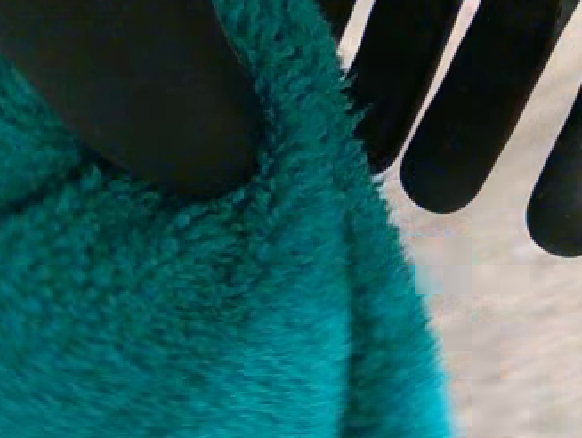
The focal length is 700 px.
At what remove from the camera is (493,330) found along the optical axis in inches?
20.47

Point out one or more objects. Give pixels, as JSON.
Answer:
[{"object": "towel", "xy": [56, 433]}]

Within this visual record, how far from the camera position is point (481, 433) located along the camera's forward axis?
1.654 ft

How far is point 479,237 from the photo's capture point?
21.30 inches

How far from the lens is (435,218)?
0.557 meters

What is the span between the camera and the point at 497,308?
52.3 cm

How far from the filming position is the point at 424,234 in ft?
1.823

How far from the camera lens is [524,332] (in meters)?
0.512
